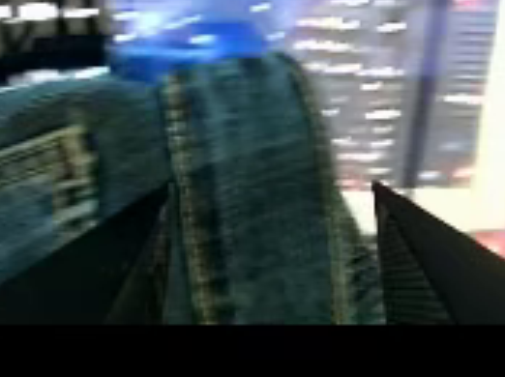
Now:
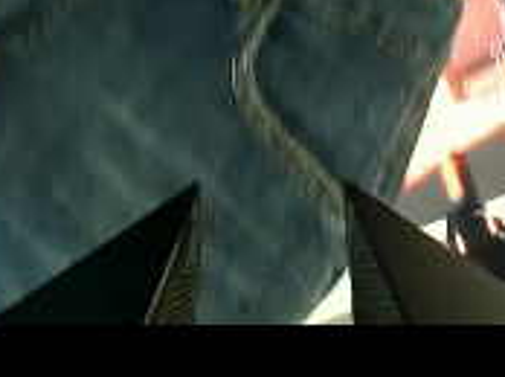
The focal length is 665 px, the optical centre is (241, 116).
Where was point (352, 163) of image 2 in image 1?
out of view
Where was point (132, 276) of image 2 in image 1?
on the gripper
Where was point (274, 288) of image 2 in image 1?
out of view
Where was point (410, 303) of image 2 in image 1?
on the gripper
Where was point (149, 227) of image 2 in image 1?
on the gripper
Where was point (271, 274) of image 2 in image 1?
out of view
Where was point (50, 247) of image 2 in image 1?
out of view
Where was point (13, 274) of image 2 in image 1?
out of view
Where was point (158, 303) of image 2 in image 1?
on the gripper
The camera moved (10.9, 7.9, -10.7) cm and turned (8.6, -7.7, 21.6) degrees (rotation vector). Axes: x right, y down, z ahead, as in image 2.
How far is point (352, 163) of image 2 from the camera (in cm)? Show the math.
Same point in image 1: out of view, so can't triangulate
Depth ≈ 31.2 cm
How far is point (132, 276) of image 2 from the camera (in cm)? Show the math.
Same point in image 1: it moves with the camera, so can't triangulate
Depth ≈ 11.2 cm
